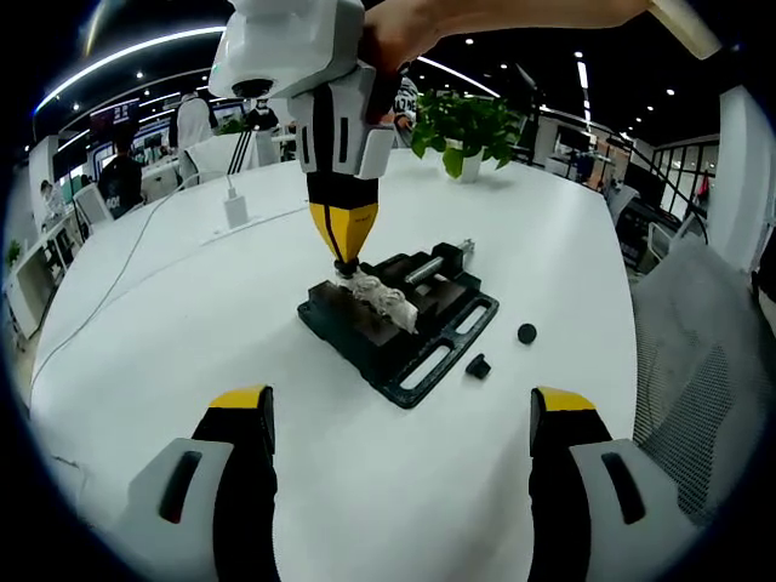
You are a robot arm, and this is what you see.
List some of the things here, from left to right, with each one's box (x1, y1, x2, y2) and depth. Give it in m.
- white power adapter: [224, 186, 249, 230], 0.354 m
- black round cap: [232, 79, 274, 98], 0.085 m
- black round cap: [335, 259, 359, 278], 0.184 m
- green potted plant: [412, 92, 521, 182], 0.615 m
- black rubber knob: [466, 354, 491, 380], 0.179 m
- black rubber knob: [518, 324, 537, 346], 0.209 m

